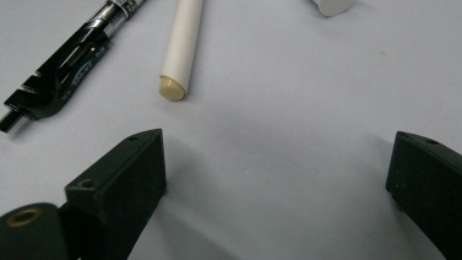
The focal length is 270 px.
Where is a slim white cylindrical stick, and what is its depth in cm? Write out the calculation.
Position in the image: (178, 60)
Endpoints: (171, 34), (196, 39)
Size in the image = sqrt((196 - 171)^2 + (39 - 34)^2) = 25 px
True size ≈ 1.1 cm
Distance from the camera = focal length * true size / size in the image = 270 * 1.1 / 25 = 11.9 cm
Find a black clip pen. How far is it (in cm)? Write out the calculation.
Position in the image: (38, 101)
Endpoints: (66, 42), (91, 67)
Size in the image = sqrt((91 - 66)^2 + (67 - 42)^2) = 35 px
True size ≈ 1.5 cm
Distance from the camera = focal length * true size / size in the image = 270 * 1.5 / 35 = 11.6 cm
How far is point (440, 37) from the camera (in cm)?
13.7
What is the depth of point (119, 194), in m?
0.06
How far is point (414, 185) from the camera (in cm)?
7.3
